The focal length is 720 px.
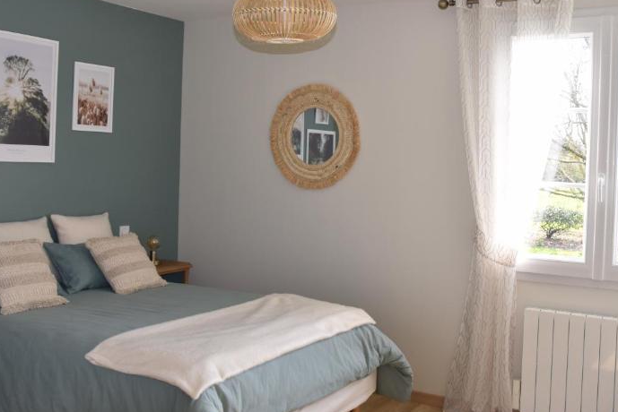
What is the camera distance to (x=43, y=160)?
15.2 ft

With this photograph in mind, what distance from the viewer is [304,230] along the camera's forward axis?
514cm

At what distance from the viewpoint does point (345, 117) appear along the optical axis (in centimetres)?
491

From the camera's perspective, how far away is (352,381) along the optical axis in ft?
12.2

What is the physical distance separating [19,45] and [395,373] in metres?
3.00

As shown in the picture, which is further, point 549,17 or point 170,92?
point 170,92

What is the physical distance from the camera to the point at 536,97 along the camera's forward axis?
161 inches

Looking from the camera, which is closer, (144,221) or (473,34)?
(473,34)

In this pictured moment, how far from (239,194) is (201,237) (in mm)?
503

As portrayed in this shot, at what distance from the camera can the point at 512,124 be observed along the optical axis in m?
4.17

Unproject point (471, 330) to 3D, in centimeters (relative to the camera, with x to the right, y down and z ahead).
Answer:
(99, 76, 443)

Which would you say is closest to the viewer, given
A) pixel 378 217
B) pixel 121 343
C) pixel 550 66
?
pixel 121 343

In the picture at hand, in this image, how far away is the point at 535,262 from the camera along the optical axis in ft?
14.0

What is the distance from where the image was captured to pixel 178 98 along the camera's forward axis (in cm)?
566

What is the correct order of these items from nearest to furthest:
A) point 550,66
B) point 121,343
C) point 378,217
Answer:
point 121,343
point 550,66
point 378,217

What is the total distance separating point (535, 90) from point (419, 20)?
0.94 m

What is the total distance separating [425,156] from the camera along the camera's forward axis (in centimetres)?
461

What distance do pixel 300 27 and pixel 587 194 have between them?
214 centimetres

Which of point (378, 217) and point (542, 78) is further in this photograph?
point (378, 217)

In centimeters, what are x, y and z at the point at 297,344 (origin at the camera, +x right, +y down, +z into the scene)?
(-5, 65, 339)

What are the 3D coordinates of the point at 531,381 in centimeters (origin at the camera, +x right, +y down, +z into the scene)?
(127, 101, 416)

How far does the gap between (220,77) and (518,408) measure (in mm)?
3150

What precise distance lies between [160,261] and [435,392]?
2.18 meters
